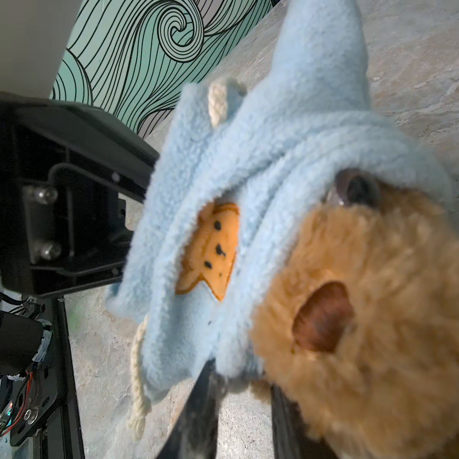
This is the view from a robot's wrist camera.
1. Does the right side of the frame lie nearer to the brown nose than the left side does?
yes
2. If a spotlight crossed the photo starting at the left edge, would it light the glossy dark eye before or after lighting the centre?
after
